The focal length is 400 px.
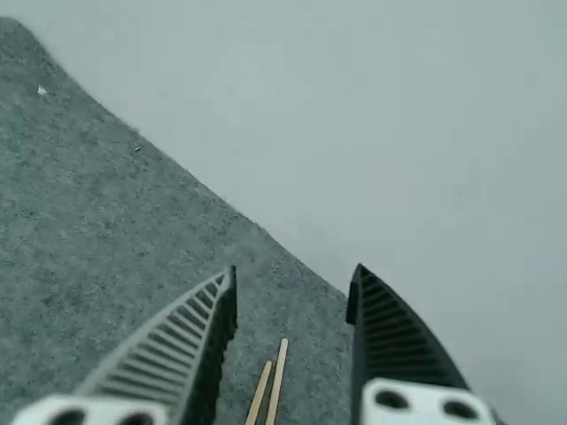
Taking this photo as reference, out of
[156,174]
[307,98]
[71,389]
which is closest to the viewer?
[71,389]

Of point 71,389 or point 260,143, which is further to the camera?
point 260,143

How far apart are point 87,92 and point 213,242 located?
21.6 cm

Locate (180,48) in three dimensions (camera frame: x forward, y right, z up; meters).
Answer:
(0.366, -0.094, 0.151)

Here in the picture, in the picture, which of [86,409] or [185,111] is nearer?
[86,409]

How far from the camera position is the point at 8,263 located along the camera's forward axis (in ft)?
0.84

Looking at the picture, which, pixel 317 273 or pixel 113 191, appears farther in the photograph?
pixel 317 273

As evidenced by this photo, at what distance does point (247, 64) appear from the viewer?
351mm

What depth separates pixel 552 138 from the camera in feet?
0.98

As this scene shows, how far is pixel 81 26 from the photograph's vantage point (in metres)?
0.39

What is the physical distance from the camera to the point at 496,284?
0.37 m

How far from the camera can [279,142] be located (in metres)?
0.38

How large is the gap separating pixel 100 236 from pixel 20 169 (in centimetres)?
8.1

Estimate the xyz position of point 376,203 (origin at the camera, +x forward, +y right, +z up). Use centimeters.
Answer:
(37.0, 8.6, 1.0)

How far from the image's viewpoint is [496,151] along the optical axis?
31.6cm

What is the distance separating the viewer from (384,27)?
304 mm

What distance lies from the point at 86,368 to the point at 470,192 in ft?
1.02

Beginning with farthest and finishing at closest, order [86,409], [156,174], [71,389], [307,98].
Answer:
1. [156,174]
2. [307,98]
3. [71,389]
4. [86,409]

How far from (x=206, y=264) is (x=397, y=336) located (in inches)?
10.68

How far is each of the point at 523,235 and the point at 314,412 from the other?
22.5cm

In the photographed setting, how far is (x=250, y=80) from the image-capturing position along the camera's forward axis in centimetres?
35.7

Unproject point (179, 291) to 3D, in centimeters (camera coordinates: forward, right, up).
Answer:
(31.3, -8.1, -6.1)

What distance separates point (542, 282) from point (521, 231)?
0.180ft
